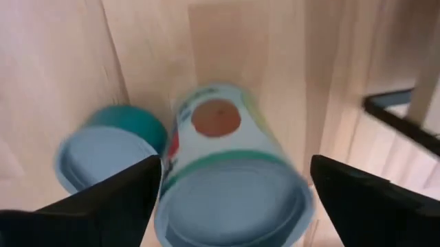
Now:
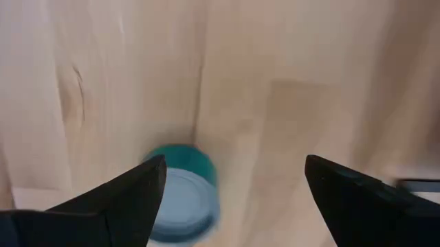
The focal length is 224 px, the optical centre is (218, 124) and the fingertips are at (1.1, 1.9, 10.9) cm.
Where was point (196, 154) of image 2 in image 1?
[139, 113]
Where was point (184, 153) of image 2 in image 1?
[126, 115]
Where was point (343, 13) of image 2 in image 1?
out of view
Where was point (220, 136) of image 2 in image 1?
[154, 88]
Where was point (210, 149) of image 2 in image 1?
[148, 105]
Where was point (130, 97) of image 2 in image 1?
[40, 64]
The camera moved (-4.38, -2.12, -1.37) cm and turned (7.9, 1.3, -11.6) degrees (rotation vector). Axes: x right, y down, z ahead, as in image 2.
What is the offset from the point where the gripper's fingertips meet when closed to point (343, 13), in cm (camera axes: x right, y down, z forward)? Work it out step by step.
Match in image 1: out of view, so can't triangulate
Estimated depth ~ 13.8 cm
Right of the camera = (x - centre x) * depth / focal length = (343 - 218) * 13.8 / 224 = 7.7 cm
Down from the camera = (y - centre y) * depth / focal length = (13 - 124) * 13.8 / 224 = -6.8 cm
Offset = (right, down, depth) - fingertips = (7.7, -6.8, 13.8) - (1.1, 1.9, 10.9) = (6.6, -8.7, 2.9) cm
Between the fingers? no
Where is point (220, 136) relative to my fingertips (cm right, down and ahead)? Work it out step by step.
Match in image 1: (154, 88)
Lens distortion: small
Corrected for the turn = (154, 88) rotated by (-7.9, -1.3, 11.6) degrees = (155, 106)
Shift in x = 155 - 220 = -65 px
Pixels from centre = 155 - 218 = -63 px
Depth = (focal length * move right - pixels from centre * move ahead) / shift = (224 * (-4.38) - (-63) * (-1.37)) / (-65) = (-981.12 - 86.31) / (-65) = -1067.43 / (-65) = 16.4 cm
Right of the camera = (x - centre x) * depth / focal length = (220 - 218) * 16.4 / 224 = 0.1 cm
Down from the camera = (y - centre y) * depth / focal length = (136 - 124) * 16.4 / 224 = 0.9 cm
Offset = (right, down, depth) - fingertips = (0.1, 0.9, 16.4) - (1.1, 1.9, 10.9) = (-1.0, -1.0, 5.5) cm
Between the fingers? no
